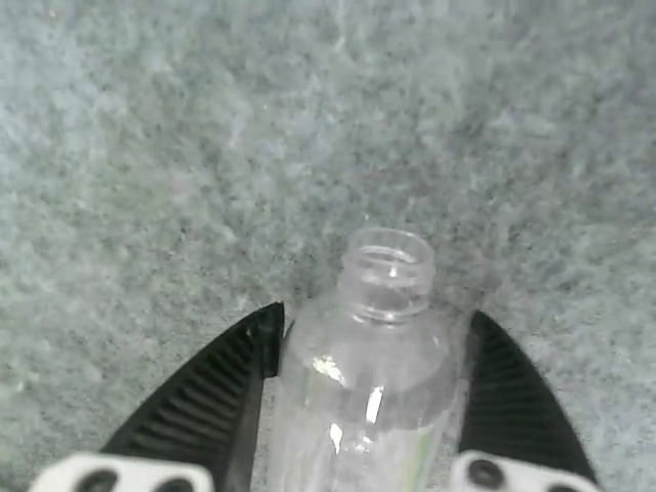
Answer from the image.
- additional distance pixel column 62, row 368 beyond pixel column 550, row 166: 32 mm
- viewer distance to pixel column 198, row 198: 120 mm
- pixel column 638, row 362 distance from viewpoint: 135 mm
- viewer distance to pixel column 595, row 320: 130 mm
- pixel column 300, row 244 camera range: 124 mm
